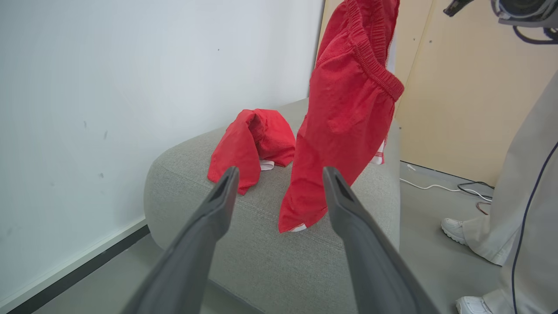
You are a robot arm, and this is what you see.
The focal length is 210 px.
Q: How much distance separates the camera from the surface at (x=270, y=258)?
A: 2.827 meters
B: 0.721 meters
C: 1.427 meters
D: 0.364 meters
A: D
Q: Guess how far the surface at (x=198, y=89) is from the lens.
A: 0.669 meters
B: 1.037 meters
C: 1.607 meters
A: A
Q: Going by depth from the camera, is the surface at (x=409, y=240) the nearer one relative to the surface at (x=66, y=260)?
A: Yes
B: No
A: B
Q: Could you check which is nearer to the camera, the surface at (x=409, y=236) or the surface at (x=307, y=272)?
A: the surface at (x=307, y=272)
B: the surface at (x=409, y=236)
A: A
Q: Need depth of the surface at (x=498, y=211) from the camera.
A: 1.946 meters
B: 0.661 meters
C: 1.134 meters
D: 3.338 meters
A: B
Q: Give me the direct distance from the surface at (x=307, y=272) to the surface at (x=409, y=236).
A: 1.480 meters
B: 0.698 meters
C: 6.657 meters
D: 3.139 meters
A: B
